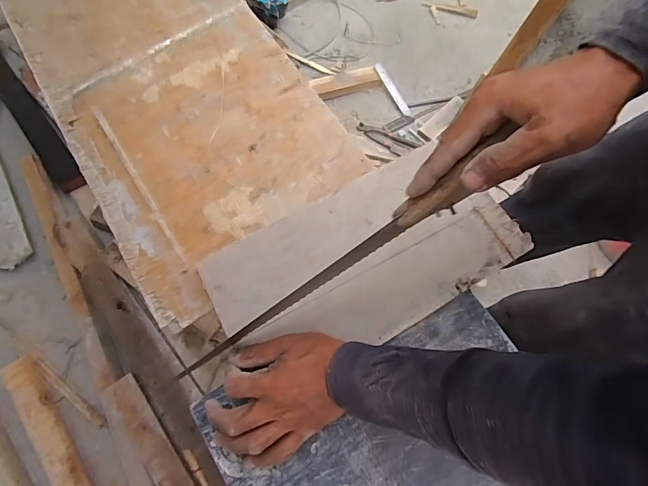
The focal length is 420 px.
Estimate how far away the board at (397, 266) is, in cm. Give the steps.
Opposite edges: (228, 333), (488, 193)
Physical span ≈ 34.9 cm
Apparent span = √((488 - 228)² + (333 - 193)²) = 295 px
Distance = focal length · physical span / apparent span = 420 · 34.9 / 295 = 49.7 cm
